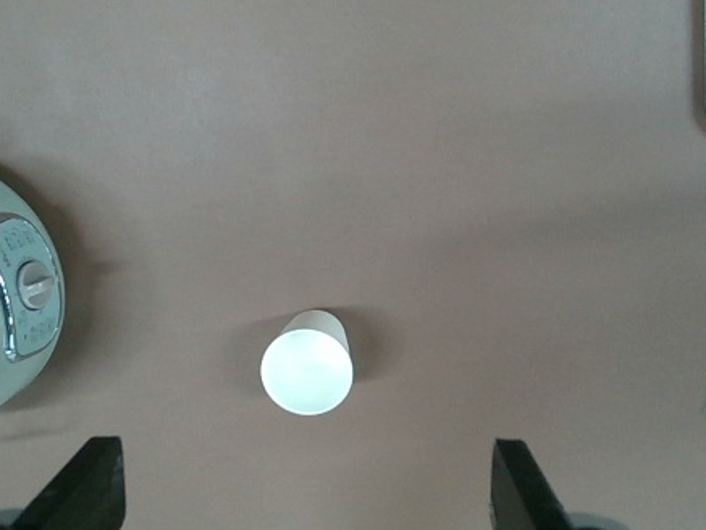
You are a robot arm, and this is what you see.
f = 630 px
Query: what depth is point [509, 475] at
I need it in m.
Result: 0.13 m.
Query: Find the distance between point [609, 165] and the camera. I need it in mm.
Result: 556 mm.
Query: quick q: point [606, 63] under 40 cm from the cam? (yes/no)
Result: No.
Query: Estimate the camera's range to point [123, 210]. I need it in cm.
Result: 58 cm.
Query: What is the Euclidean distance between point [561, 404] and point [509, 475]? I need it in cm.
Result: 52 cm.
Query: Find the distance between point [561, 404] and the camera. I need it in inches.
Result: 24 in.
